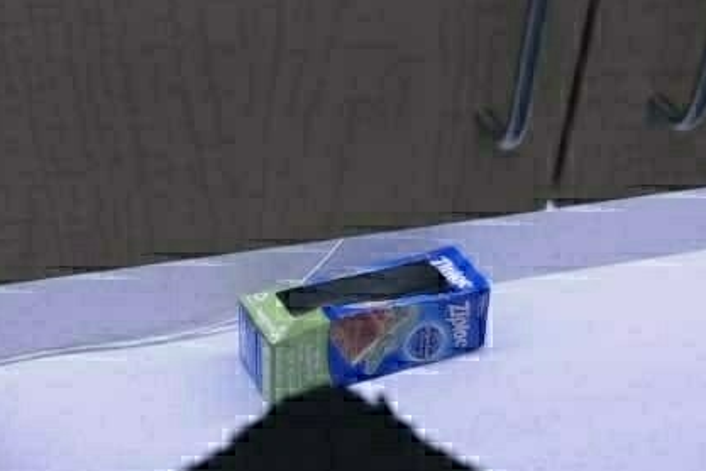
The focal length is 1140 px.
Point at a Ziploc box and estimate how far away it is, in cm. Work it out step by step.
Position in the image: (319, 338)
Edge pixels: (353, 272), (378, 374)
Span in pixels = √((378 − 353)² + (374 − 272)²) = 105 px
Physical span ≈ 7.3 cm
Depth = focal length × physical span / span in pixels = 1140 × 7.3 / 105 = 79.3 cm
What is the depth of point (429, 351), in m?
0.801
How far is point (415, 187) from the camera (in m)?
0.794
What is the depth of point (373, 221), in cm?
80.0
